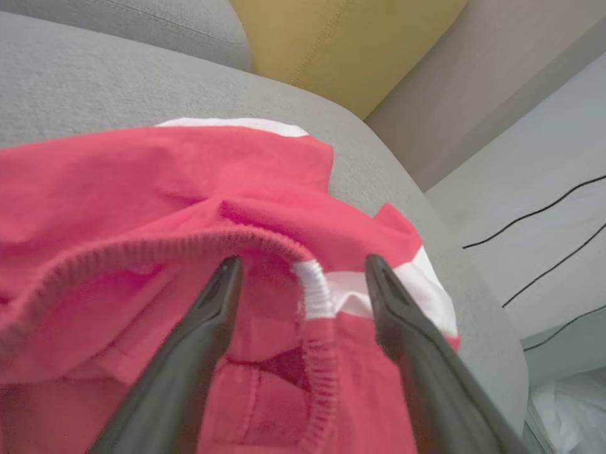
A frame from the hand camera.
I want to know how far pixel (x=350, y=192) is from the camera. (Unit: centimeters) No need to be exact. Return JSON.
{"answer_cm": 31}
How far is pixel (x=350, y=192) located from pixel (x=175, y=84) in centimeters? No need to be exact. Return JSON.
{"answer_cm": 18}
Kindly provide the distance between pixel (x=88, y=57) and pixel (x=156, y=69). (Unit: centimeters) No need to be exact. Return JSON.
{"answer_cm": 5}
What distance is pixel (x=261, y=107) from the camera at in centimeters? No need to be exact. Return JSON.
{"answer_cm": 32}
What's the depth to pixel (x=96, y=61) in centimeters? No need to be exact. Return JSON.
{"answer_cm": 21}
